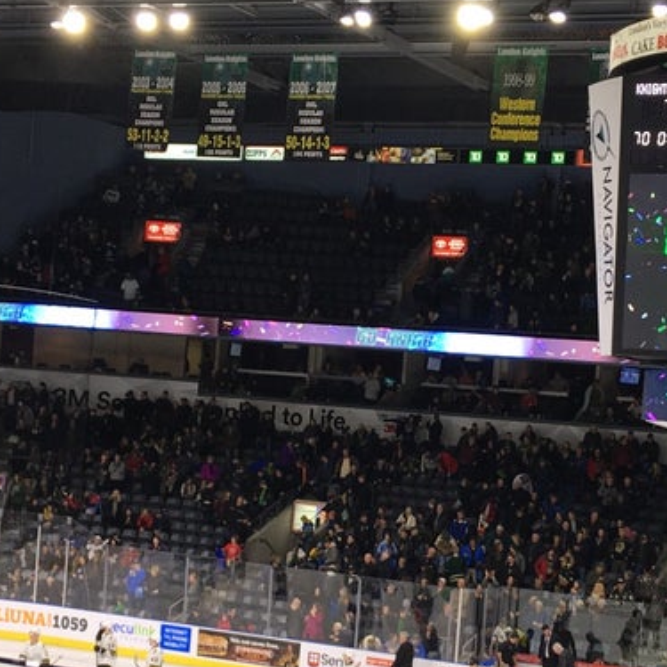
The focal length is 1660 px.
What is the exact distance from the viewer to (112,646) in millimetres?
25298

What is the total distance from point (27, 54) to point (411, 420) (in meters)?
12.3

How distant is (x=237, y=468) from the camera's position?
35.3 meters

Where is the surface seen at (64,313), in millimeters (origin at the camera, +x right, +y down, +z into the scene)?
(-6161, -443, 38293)

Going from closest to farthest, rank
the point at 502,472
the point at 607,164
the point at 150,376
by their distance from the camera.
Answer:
the point at 607,164
the point at 502,472
the point at 150,376

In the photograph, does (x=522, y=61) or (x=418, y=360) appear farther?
(x=418, y=360)

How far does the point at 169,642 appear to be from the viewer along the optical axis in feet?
96.2

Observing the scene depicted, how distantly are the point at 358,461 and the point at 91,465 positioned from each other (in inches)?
253

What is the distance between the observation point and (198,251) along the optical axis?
41.0 metres

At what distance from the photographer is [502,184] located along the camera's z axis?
39.7 m

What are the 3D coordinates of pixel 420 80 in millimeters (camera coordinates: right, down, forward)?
(2010, -5809, 38303)

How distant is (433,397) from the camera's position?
3782 centimetres

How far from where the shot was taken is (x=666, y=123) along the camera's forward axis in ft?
52.0

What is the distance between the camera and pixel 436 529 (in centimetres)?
3102

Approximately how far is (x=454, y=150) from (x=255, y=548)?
27.7ft

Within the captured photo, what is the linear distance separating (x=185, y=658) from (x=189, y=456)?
297 inches

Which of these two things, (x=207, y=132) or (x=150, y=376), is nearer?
(x=207, y=132)

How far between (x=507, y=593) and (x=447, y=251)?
12.3 meters

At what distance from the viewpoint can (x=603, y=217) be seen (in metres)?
16.2

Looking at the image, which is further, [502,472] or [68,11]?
[502,472]

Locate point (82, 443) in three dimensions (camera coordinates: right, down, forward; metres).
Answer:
(-5.77, 2.54, 38.29)

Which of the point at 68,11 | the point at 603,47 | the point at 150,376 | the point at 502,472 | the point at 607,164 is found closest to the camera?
the point at 607,164

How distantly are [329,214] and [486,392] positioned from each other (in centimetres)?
662
